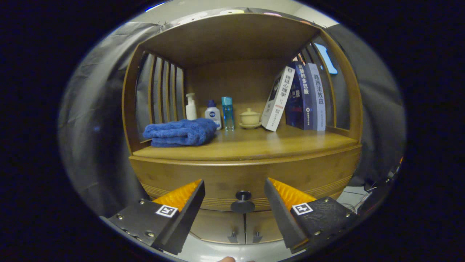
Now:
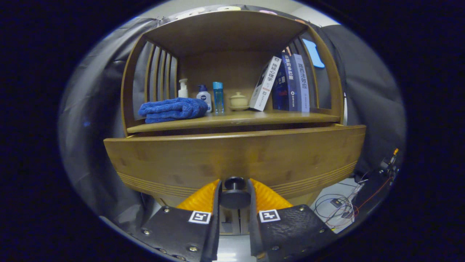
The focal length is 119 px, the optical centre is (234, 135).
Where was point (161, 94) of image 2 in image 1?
[167, 110]
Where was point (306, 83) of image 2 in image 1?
[322, 98]
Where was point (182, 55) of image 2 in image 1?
[187, 66]
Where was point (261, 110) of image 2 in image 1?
[273, 130]
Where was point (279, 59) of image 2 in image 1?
[293, 70]
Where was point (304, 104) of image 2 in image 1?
[320, 122]
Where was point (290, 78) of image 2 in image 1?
[305, 92]
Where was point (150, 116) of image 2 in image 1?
[155, 141]
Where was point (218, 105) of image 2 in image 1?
[228, 122]
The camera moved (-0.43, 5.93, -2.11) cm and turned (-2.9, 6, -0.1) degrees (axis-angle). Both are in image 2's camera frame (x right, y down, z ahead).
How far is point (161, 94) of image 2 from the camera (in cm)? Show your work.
In image 1: (167, 110)
Lens distortion: too large to triangulate
Depth ≈ 36.4 cm
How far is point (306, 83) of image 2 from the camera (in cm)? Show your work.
In image 1: (322, 98)
Lens distortion: too large to triangulate
Depth ≈ 31.4 cm
